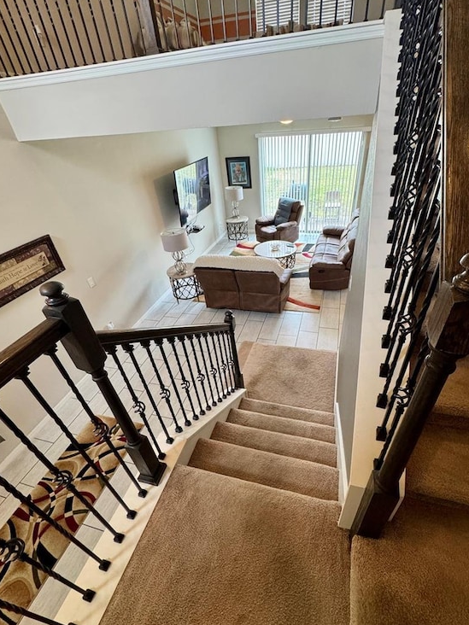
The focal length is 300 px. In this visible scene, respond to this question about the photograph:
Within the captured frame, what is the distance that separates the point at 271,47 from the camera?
2176 millimetres

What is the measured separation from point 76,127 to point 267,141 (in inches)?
209

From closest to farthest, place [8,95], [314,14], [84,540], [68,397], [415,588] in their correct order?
1. [415,588]
2. [84,540]
3. [8,95]
4. [68,397]
5. [314,14]

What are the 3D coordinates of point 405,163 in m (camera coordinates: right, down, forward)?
(0.72, -0.62, 1.27)

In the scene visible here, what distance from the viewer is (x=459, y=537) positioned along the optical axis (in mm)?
989

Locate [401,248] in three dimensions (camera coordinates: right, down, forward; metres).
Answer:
(0.60, -0.22, 1.07)

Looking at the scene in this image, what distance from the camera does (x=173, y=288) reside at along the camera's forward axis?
526 centimetres

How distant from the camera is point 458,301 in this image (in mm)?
507

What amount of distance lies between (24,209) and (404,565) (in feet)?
12.9

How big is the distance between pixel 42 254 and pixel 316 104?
2989mm

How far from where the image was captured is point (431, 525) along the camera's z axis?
1030 millimetres

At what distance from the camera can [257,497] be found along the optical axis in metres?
1.31

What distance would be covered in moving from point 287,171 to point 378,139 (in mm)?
6074

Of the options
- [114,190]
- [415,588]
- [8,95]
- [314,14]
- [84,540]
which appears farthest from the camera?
[314,14]

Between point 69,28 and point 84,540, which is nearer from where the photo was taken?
point 84,540

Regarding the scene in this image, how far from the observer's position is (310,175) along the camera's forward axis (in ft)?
23.7

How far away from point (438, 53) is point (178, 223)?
533cm

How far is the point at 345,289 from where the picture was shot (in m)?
5.21

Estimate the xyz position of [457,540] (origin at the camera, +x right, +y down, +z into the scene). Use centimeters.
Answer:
(78, 80, 98)

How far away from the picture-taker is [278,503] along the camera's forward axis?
50.2 inches

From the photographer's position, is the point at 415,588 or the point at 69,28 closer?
the point at 415,588

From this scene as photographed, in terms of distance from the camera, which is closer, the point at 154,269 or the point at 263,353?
the point at 263,353

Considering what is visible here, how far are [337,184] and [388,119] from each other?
5.89 metres
